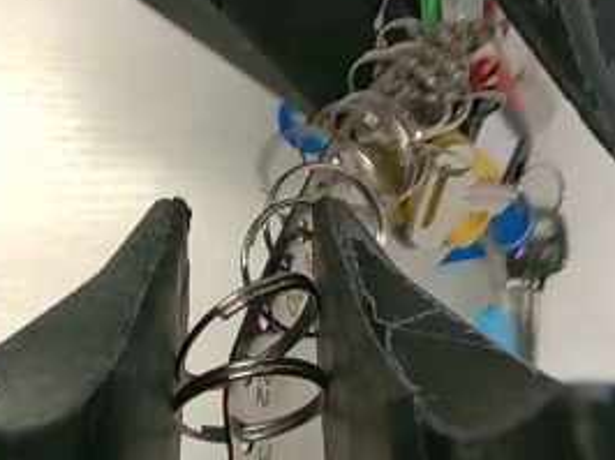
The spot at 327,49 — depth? 7.7 in
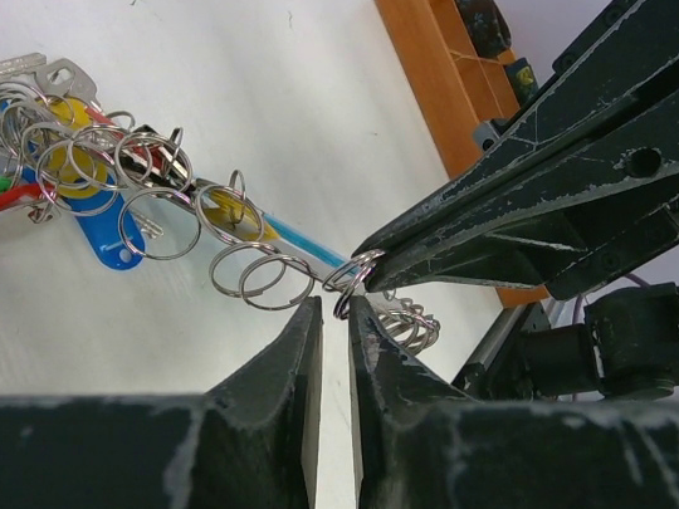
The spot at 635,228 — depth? 6.1 in
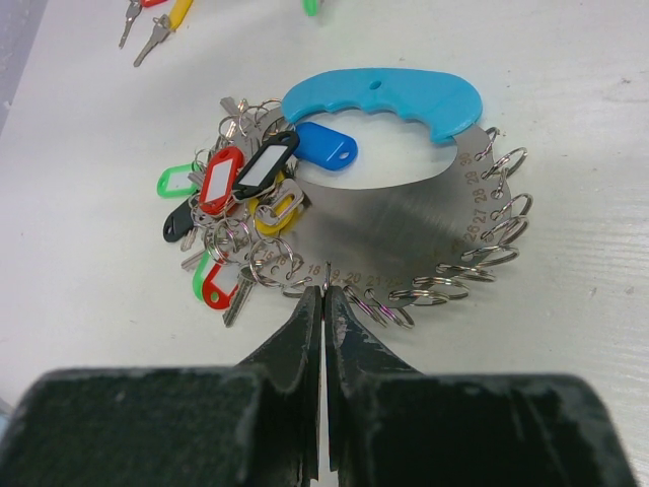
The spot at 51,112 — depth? 16.6 in
